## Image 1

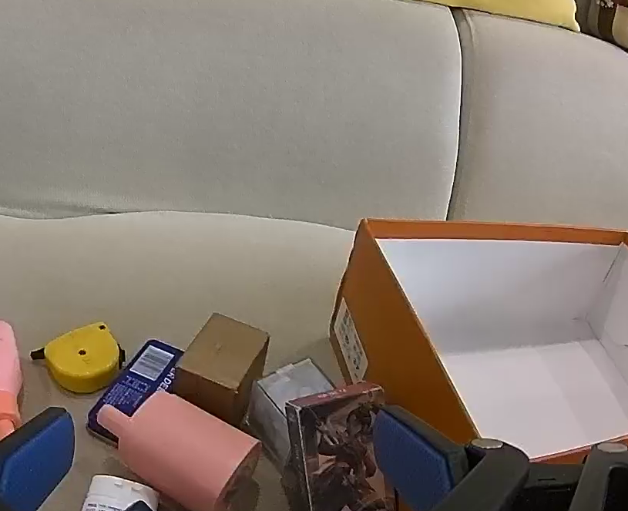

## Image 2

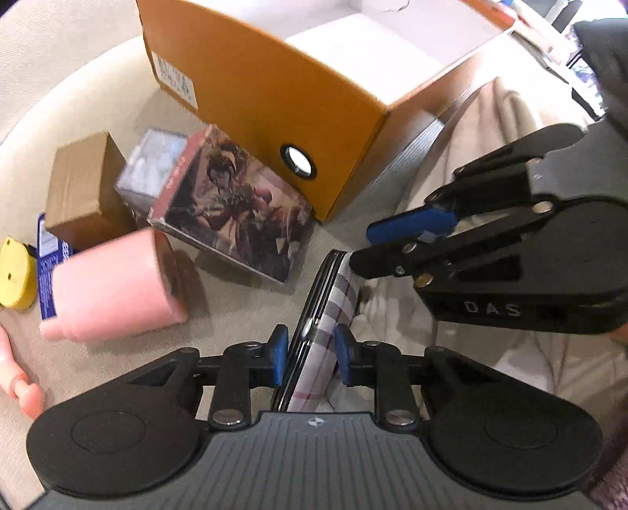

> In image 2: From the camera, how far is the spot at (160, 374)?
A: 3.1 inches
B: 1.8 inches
A
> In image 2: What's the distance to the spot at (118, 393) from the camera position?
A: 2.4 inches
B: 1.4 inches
A
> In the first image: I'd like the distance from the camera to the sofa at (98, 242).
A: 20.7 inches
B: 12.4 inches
A
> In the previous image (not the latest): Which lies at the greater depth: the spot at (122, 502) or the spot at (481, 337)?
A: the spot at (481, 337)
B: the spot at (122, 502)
A
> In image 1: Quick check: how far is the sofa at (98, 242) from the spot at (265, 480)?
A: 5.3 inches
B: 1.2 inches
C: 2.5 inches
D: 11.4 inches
D
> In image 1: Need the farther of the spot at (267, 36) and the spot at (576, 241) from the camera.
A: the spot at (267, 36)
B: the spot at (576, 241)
A
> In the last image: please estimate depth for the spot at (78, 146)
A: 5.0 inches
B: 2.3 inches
A
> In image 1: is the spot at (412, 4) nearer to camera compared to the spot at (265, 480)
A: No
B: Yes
A
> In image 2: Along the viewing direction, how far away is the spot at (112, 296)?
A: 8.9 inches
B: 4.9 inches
B
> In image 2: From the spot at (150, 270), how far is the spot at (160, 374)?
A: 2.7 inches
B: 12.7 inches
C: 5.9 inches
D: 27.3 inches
A
